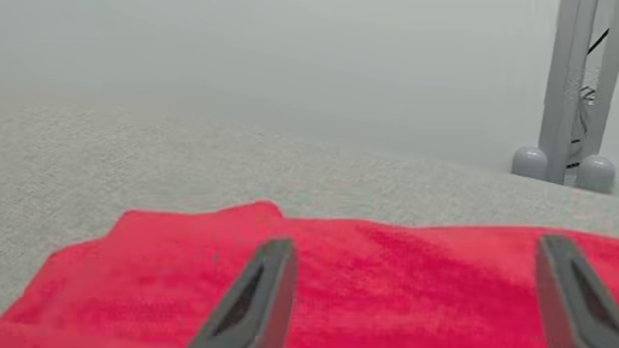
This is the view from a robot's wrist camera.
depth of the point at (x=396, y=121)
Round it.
69 centimetres

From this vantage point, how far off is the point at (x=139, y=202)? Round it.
34 centimetres

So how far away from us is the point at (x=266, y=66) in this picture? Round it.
74 centimetres

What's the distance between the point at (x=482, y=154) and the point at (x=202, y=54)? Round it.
37 centimetres

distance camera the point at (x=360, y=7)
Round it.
64 centimetres

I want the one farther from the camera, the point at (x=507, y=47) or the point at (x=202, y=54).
The point at (x=202, y=54)

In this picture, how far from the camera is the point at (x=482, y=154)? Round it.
66 centimetres

